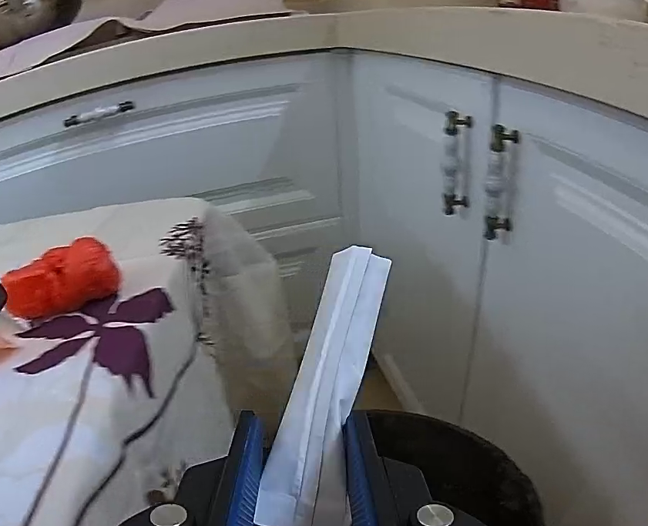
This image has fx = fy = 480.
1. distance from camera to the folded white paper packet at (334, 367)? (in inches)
5.1 in
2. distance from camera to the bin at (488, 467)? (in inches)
14.9 in
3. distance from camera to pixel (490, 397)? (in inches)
21.7 in
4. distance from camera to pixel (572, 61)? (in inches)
11.3 in
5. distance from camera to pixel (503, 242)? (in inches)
18.7 in
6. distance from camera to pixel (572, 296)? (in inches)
15.1 in
